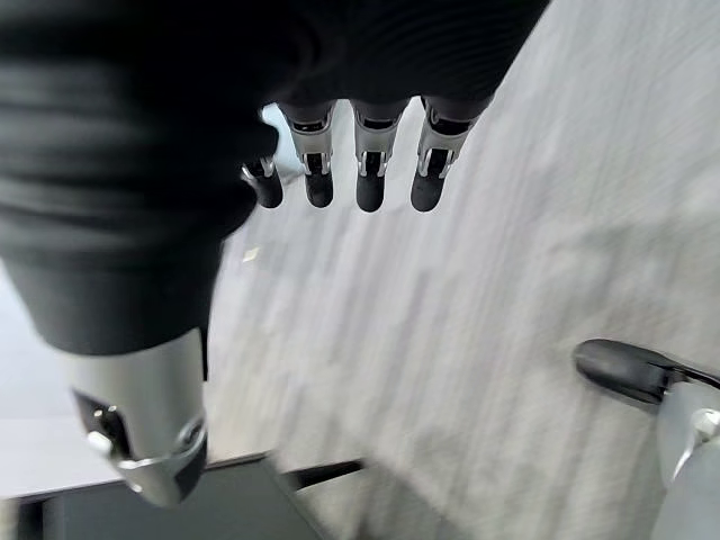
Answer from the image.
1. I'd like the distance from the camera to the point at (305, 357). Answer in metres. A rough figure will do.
~1.13 metres
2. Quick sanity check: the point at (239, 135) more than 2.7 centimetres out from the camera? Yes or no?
Yes
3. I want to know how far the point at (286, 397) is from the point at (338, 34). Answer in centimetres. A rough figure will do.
~118 centimetres
